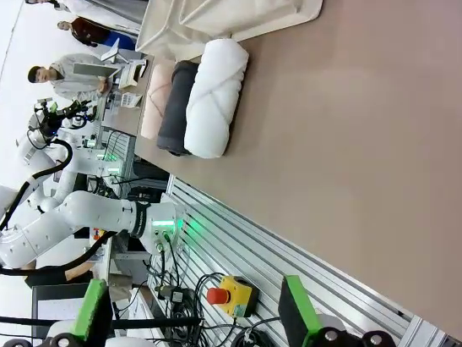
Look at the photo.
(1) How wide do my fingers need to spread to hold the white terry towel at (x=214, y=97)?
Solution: 8.3 cm.
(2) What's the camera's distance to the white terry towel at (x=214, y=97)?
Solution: 50.7 cm.
